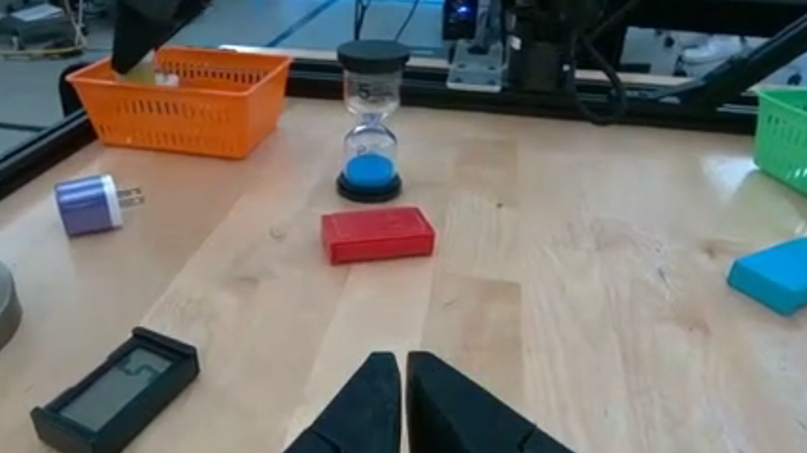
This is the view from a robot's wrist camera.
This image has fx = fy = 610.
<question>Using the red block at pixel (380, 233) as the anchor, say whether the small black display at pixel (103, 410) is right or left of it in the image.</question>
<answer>left</answer>
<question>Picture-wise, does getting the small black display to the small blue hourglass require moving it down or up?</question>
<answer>up</answer>
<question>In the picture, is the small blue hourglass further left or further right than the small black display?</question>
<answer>right</answer>
